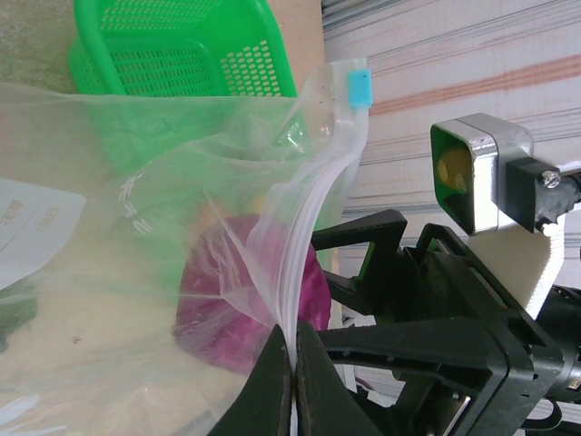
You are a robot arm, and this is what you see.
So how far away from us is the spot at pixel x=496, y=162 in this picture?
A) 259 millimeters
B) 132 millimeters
B) 132 millimeters
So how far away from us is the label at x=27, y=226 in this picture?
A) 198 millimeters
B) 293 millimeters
B) 293 millimeters
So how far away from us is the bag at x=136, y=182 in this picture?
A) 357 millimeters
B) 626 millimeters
A) 357 millimeters
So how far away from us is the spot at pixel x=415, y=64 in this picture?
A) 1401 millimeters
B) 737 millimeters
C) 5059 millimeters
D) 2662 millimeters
B) 737 millimeters
